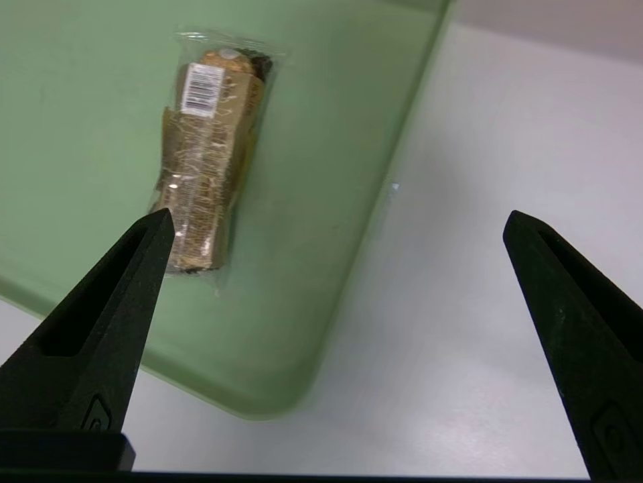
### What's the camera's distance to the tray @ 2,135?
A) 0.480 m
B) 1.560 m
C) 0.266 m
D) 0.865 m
C)

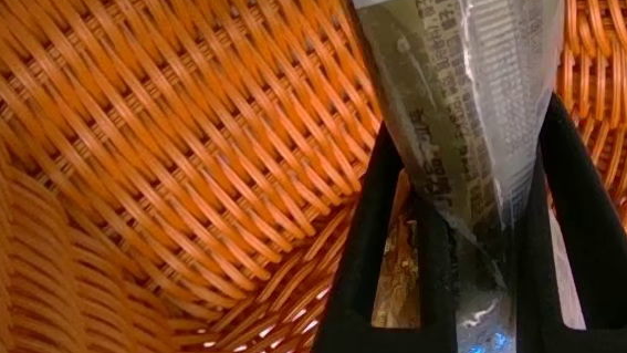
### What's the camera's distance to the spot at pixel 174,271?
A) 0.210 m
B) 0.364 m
A)

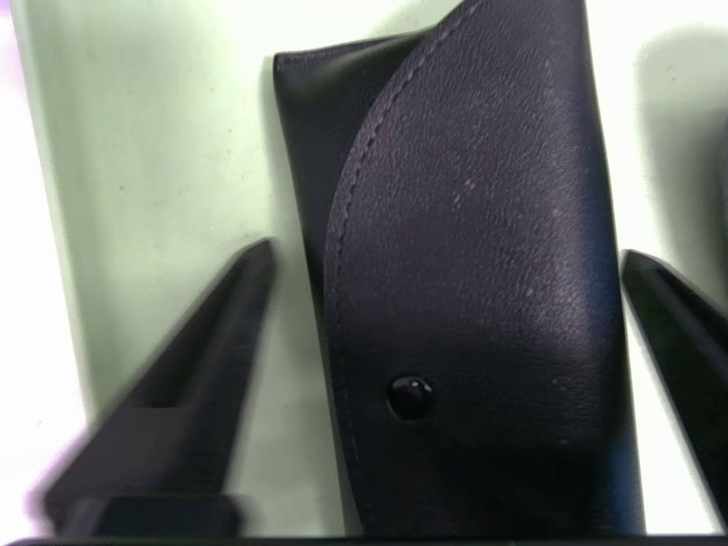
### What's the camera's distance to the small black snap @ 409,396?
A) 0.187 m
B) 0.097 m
B)

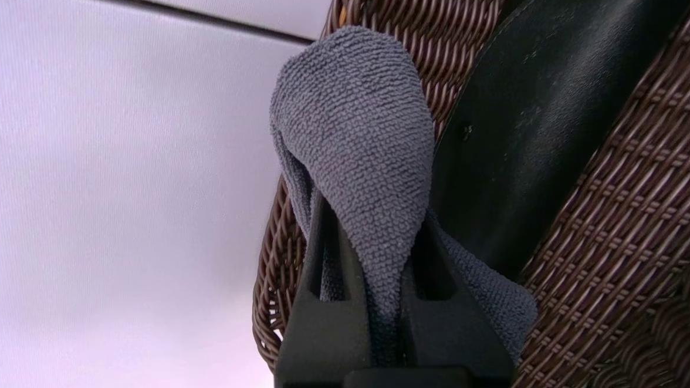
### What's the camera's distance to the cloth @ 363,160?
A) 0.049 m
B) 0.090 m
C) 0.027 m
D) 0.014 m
B)

